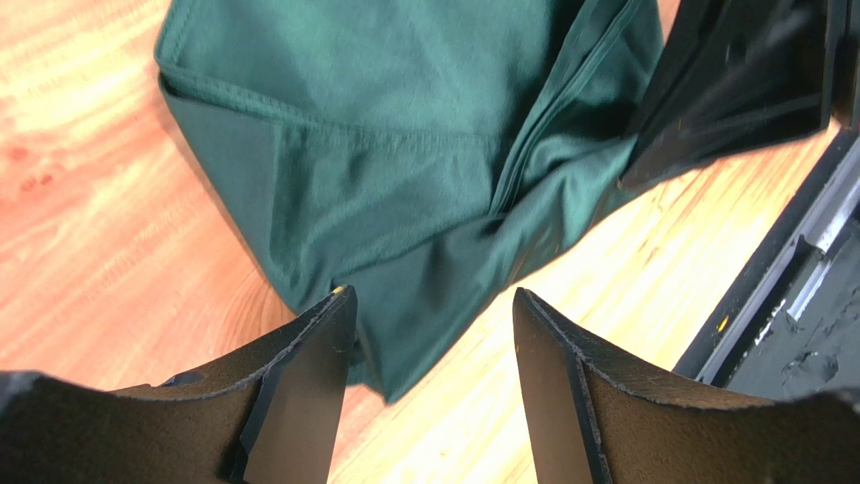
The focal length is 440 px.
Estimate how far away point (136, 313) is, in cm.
15.9
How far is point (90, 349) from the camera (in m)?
0.154
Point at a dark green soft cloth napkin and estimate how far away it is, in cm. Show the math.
Pixel: (404, 125)
Edge pixels: (222, 200), (629, 200)
Apparent size = 629 - 222 = 407 px
True size ≈ 19.7 cm
Depth = focal length · true size / apparent size = 440 · 19.7 / 407 = 21.3 cm
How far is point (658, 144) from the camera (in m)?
0.192
